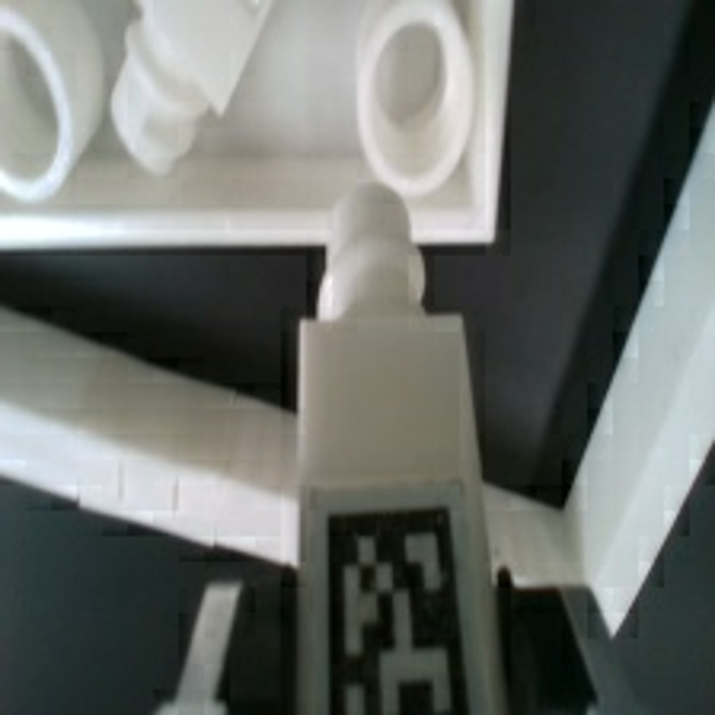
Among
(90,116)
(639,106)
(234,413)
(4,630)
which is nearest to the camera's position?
(90,116)

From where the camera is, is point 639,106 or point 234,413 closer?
point 639,106

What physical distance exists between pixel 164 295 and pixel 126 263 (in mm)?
14

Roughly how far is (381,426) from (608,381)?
16.2 cm

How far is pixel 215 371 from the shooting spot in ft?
0.666

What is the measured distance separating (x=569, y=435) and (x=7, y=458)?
0.218 meters

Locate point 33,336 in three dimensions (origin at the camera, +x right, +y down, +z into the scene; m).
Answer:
(-0.123, -0.003, 0.189)

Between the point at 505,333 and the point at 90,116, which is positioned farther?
the point at 505,333

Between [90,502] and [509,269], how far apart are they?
16.3cm

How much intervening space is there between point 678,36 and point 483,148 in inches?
3.07

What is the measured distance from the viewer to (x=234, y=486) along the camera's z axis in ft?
0.617

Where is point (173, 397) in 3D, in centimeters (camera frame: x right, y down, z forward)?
(-7.3, 1.0, 19.6)

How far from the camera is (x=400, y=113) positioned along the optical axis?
0.168 metres

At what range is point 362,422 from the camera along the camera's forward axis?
0.081 metres

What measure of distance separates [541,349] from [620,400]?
0.107 feet

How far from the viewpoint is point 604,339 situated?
0.203 metres

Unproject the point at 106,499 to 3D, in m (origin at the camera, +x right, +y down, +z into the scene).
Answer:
(-0.093, 0.030, 0.185)

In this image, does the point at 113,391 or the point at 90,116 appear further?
the point at 113,391

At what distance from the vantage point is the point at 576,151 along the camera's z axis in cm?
18.0

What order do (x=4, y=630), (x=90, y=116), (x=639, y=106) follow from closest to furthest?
(x=90, y=116)
(x=639, y=106)
(x=4, y=630)

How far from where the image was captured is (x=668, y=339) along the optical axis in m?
0.179

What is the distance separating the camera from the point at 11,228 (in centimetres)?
15.3

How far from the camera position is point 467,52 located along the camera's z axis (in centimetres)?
14.1
